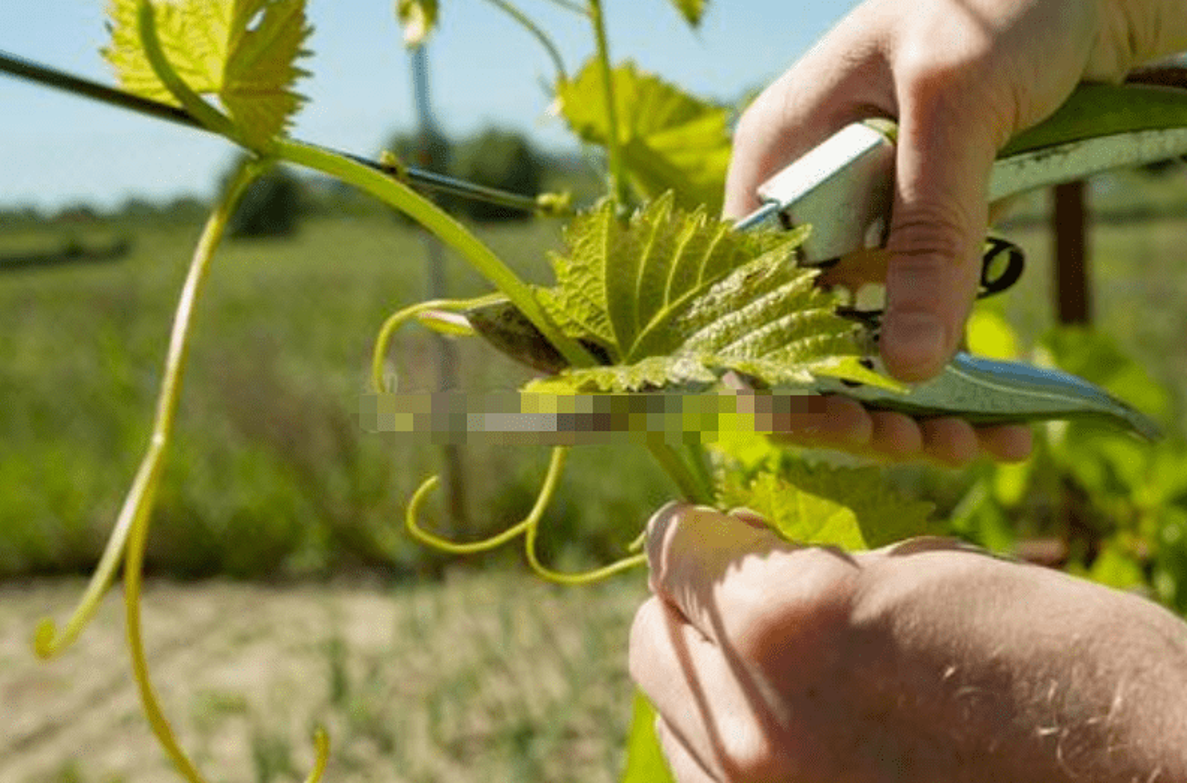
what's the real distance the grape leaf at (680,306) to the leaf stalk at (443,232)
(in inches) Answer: Around 2.8 in
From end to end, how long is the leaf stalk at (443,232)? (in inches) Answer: Around 3.8 in
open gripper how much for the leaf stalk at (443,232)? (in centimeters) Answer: Around 0.6 cm
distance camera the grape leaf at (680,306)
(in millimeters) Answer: Around 725 mm
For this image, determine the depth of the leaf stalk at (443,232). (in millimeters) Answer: Around 693 mm
